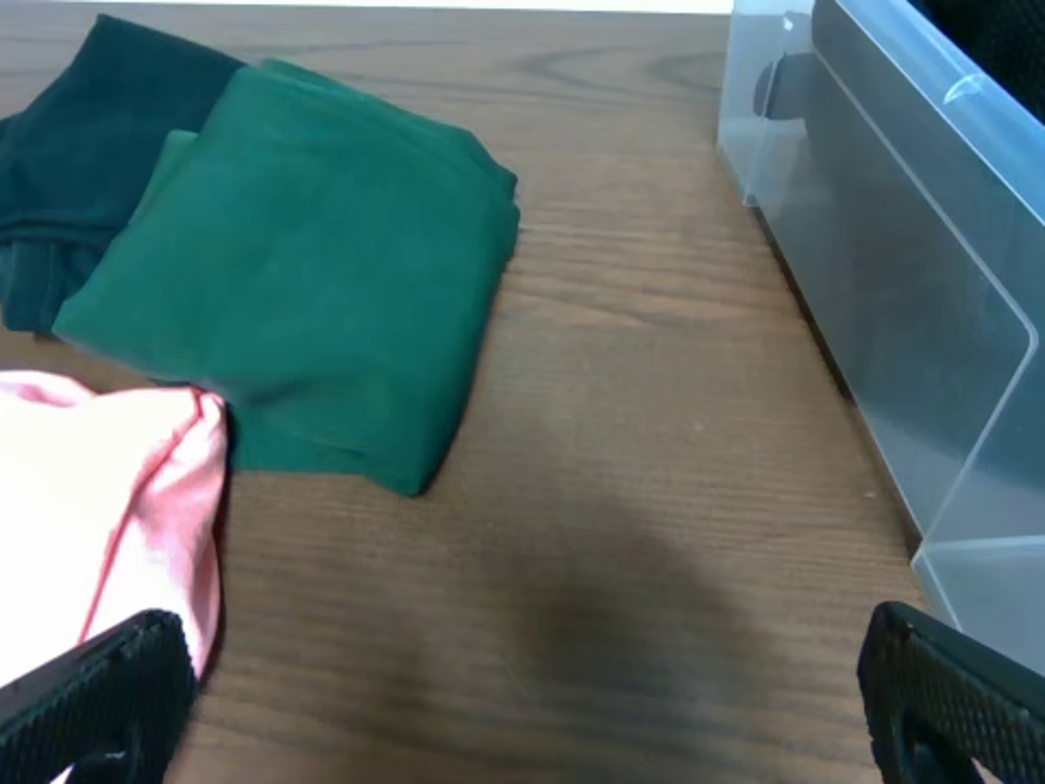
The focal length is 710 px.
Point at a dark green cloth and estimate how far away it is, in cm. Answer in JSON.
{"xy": [292, 286], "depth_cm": 23.8}
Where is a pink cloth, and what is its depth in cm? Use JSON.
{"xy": [11, 491], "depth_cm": 20.1}
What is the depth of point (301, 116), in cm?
26.9
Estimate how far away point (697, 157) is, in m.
0.400
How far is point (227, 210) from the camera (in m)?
0.238
